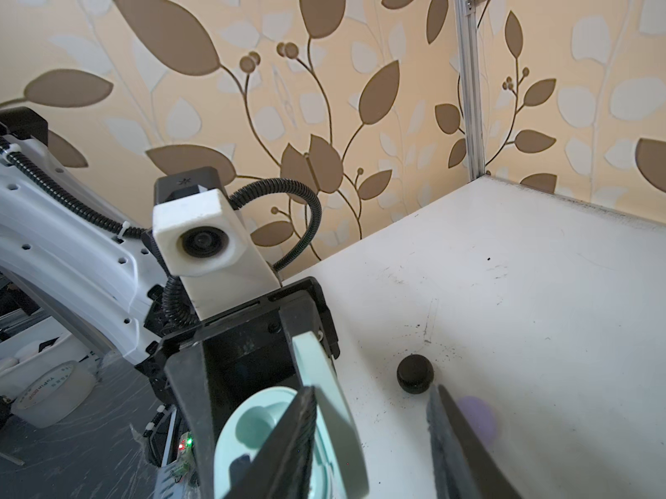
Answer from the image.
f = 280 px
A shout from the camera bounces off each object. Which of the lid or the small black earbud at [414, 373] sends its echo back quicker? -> the lid
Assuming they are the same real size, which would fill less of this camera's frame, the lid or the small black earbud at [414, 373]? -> the small black earbud
